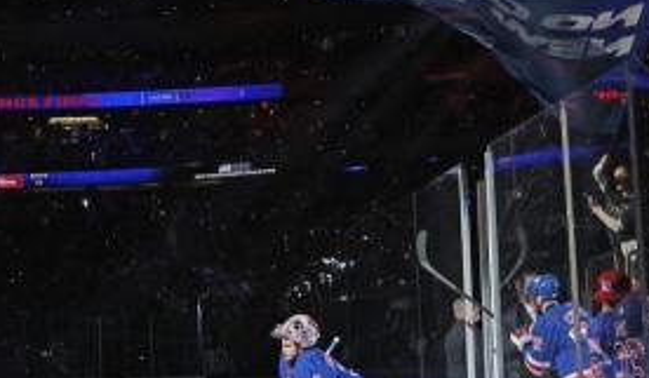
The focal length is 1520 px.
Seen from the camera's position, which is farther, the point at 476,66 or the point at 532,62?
the point at 476,66

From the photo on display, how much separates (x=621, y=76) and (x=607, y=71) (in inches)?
9.8

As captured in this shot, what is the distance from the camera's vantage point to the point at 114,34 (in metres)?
49.9

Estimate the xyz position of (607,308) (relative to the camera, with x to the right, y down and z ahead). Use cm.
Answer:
(171, 73, 925)

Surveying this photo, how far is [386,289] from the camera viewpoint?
49.9 ft

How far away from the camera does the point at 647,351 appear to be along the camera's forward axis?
28.1 feet

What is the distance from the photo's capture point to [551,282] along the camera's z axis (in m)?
10.4

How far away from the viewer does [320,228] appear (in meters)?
39.5

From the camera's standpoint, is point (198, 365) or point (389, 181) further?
point (389, 181)

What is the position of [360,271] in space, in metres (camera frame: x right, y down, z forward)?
(0.40, 0.92, 16.92)

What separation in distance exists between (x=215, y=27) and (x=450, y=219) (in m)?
37.6

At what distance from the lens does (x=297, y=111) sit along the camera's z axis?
162ft

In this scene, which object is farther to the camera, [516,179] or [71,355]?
[71,355]

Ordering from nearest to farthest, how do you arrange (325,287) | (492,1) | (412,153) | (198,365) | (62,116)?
(492,1), (325,287), (198,365), (412,153), (62,116)

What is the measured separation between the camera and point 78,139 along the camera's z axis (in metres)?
50.0

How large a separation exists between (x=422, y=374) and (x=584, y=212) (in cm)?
459

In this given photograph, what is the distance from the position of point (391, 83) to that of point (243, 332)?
19.9 meters

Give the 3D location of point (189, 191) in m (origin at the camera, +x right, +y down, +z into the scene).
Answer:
(-4.52, 0.08, 50.53)

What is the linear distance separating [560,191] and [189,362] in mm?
28028

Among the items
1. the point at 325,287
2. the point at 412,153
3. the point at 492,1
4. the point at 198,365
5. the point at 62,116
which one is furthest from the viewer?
the point at 62,116

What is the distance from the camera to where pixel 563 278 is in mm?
10214

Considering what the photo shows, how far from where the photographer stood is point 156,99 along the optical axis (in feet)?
166

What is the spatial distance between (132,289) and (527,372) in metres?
33.6
